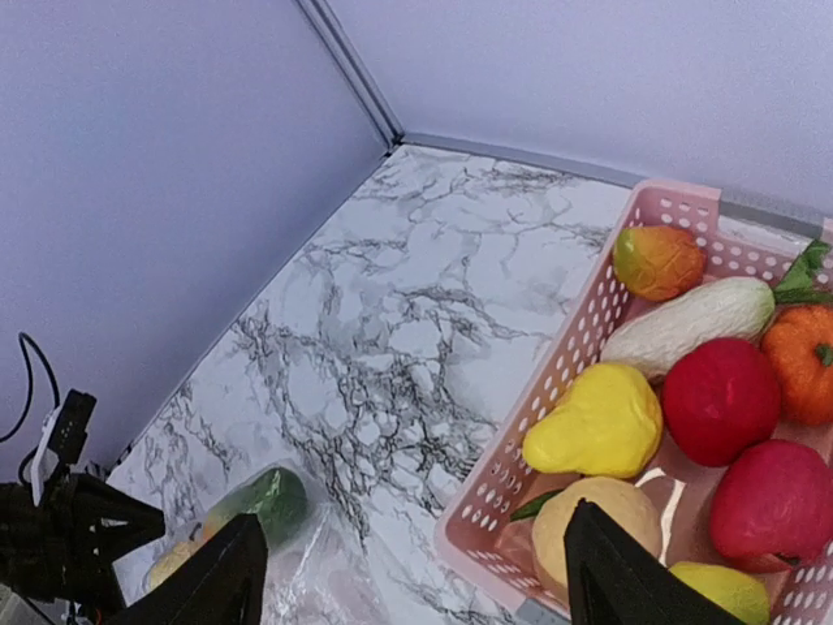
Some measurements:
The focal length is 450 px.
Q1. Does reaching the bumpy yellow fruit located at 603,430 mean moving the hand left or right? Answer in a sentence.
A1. Measured against the claw, the bumpy yellow fruit located at 603,430 lies right.

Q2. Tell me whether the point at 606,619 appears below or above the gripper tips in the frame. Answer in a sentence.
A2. In the frame, the point at 606,619 is below the gripper tips.

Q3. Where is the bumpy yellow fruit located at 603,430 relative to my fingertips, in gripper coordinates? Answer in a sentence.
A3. Move the gripper 10.7 cm to the right, 7.5 cm down and 11.3 cm forward.

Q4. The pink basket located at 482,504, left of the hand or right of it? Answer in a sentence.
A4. With the gripper as reference, the pink basket sits to the right.

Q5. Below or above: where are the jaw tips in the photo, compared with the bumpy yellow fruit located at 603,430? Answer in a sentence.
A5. In the photo, the jaw tips are below the bumpy yellow fruit located at 603,430.

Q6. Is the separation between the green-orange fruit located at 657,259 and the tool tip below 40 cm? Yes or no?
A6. yes

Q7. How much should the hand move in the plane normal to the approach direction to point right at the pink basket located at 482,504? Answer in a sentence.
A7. The gripper should go 4.2 cm to the right and 12.2 cm down.

